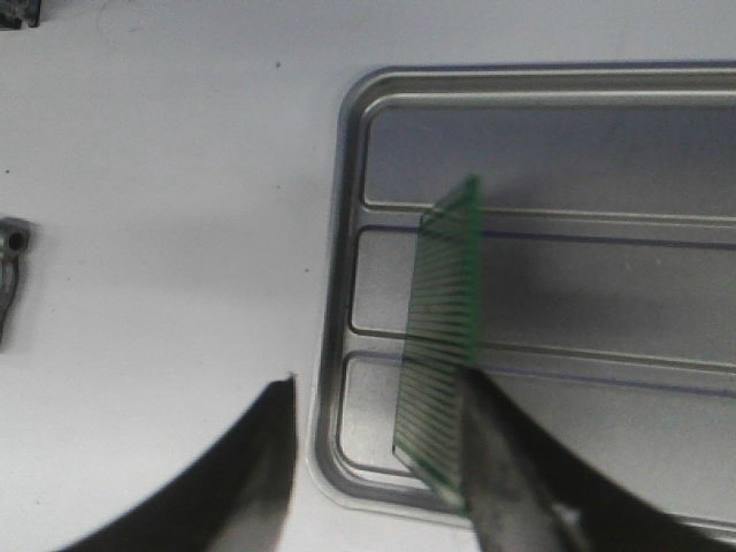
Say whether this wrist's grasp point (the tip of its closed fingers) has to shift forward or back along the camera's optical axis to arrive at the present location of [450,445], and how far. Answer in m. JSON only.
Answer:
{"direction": "forward", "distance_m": 0.069}

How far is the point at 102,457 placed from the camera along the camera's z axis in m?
0.215

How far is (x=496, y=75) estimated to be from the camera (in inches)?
7.66

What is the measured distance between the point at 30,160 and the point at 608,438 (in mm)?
246

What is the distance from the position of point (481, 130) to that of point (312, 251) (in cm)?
7.4

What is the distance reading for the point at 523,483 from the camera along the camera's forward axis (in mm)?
75

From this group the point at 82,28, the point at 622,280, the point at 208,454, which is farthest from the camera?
the point at 82,28

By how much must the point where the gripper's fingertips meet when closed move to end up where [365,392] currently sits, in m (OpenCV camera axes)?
(-0.003, 0.013, 0.079)

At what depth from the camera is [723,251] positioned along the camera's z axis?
178mm

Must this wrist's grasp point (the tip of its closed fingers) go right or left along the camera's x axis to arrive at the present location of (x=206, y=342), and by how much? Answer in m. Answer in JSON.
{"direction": "left", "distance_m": 0.062}

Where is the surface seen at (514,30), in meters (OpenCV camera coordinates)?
(0.053, -0.083, 0.203)

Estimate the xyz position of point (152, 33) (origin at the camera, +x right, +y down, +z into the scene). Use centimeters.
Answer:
(-8.8, -9.5, 23.7)

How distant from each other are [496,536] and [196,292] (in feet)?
0.513

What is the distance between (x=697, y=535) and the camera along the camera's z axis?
6.2cm

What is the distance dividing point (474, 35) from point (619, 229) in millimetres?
86

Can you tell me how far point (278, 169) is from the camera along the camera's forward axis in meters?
0.217

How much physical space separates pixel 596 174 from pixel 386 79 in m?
0.079

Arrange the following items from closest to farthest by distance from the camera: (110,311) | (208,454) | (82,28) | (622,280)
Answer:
(208,454) → (622,280) → (110,311) → (82,28)

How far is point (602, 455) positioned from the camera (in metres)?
0.176

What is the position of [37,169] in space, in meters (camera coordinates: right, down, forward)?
(-0.137, -0.039, 0.240)

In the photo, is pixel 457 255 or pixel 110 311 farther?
pixel 110 311

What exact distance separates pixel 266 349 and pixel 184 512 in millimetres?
138

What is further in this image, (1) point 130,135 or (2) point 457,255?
(1) point 130,135

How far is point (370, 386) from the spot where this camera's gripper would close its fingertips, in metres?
0.080

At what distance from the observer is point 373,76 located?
0.664 ft

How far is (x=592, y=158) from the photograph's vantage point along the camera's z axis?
0.190 meters
